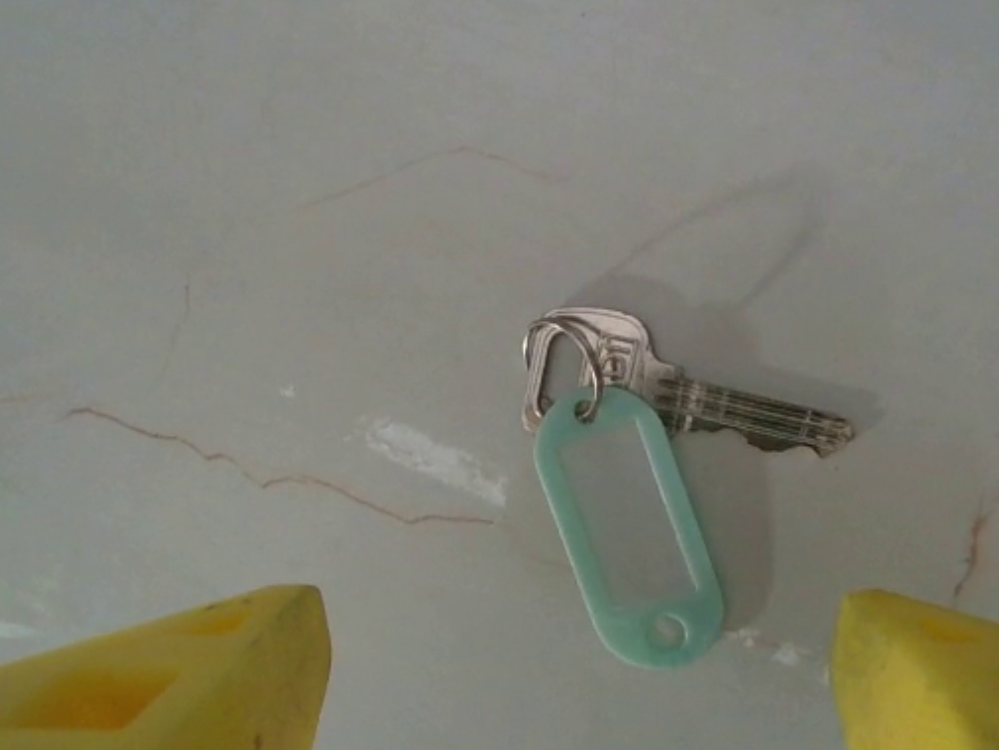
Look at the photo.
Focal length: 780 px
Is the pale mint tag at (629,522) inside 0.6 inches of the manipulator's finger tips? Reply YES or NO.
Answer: NO
